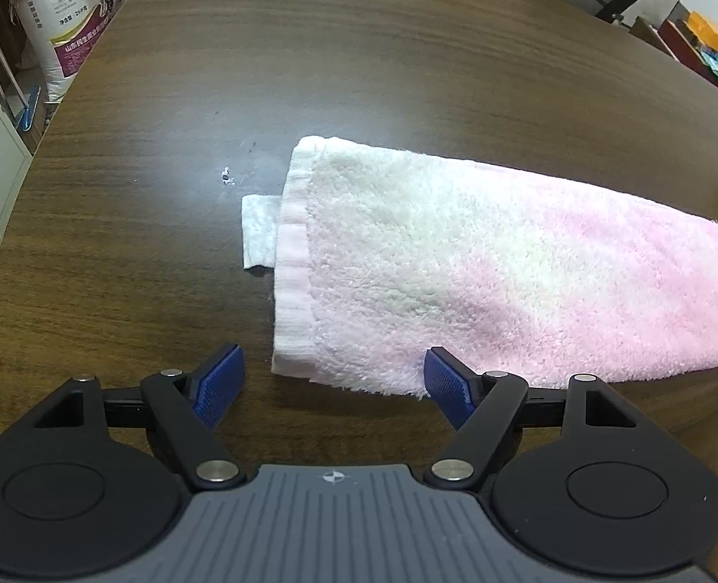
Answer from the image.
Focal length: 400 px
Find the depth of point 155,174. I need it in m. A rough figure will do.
Looks like 0.19 m.

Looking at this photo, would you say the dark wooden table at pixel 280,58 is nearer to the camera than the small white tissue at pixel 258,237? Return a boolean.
False

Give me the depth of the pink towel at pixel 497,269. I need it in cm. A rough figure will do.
It's 20 cm away.

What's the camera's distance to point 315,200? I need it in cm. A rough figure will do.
I'd estimate 20 cm.

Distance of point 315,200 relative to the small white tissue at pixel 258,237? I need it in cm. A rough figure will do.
Roughly 3 cm.

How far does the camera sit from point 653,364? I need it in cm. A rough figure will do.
20 cm, roughly.

